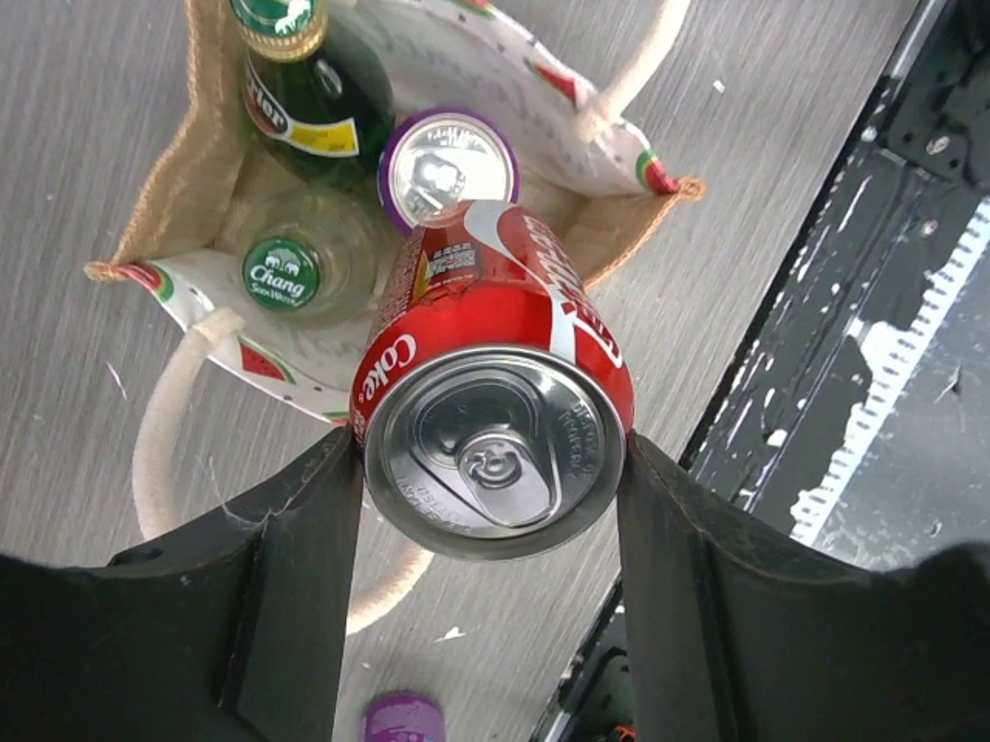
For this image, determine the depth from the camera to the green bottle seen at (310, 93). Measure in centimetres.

Estimated at 22.4 cm.

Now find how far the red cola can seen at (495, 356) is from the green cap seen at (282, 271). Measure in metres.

My estimate is 0.123 m.

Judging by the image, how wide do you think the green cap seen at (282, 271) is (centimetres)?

Around 2.6 cm across.

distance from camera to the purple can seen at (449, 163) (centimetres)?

About 26.0 cm.

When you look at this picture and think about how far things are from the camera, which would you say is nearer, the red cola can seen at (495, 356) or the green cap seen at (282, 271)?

The closer one is the red cola can.

